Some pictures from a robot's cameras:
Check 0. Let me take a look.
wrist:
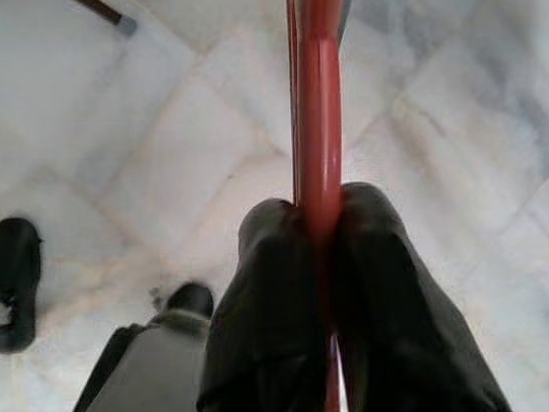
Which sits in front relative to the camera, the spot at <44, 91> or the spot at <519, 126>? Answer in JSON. {"result": "spot at <44, 91>"}
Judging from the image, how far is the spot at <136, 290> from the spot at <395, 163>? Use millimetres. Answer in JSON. {"result_mm": 450}
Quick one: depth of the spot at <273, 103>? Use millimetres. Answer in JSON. {"result_mm": 629}
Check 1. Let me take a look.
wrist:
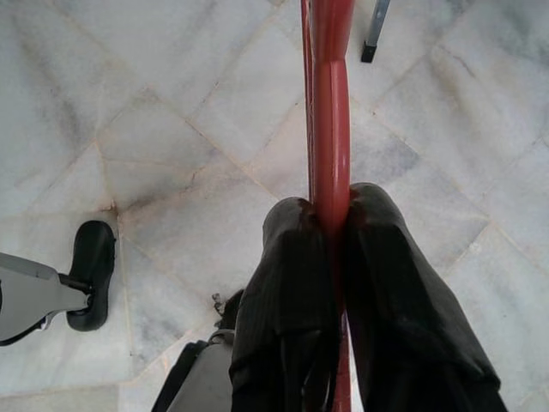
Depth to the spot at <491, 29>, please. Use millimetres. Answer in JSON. {"result_mm": 673}
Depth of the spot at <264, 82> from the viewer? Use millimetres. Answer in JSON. {"result_mm": 648}
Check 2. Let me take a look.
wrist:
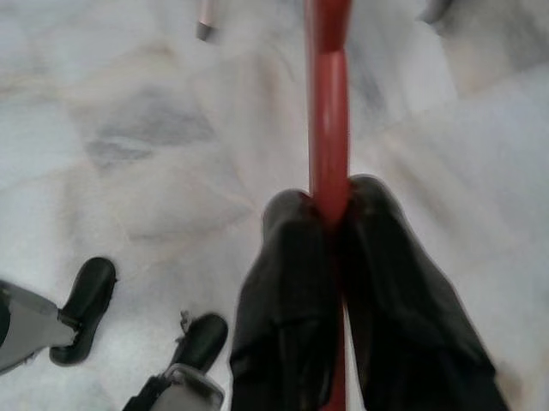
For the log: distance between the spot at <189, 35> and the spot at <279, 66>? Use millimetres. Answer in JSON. {"result_mm": 195}
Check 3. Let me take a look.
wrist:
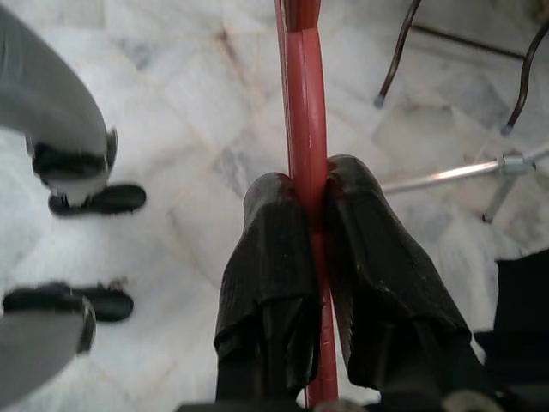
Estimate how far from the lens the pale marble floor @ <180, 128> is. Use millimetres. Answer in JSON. {"result_mm": 811}
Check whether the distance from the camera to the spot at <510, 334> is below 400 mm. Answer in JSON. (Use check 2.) {"result": false}
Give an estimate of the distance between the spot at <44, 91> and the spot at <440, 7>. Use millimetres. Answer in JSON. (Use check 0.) {"result_mm": 651}
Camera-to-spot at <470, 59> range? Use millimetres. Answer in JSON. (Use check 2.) {"result_mm": 751}
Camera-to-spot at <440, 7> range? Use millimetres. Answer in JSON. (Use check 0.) {"result_mm": 673}
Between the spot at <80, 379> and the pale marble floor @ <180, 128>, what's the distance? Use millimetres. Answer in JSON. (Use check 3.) {"result_mm": 554}
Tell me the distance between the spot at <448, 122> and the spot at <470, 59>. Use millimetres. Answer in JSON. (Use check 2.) {"result_mm": 176}
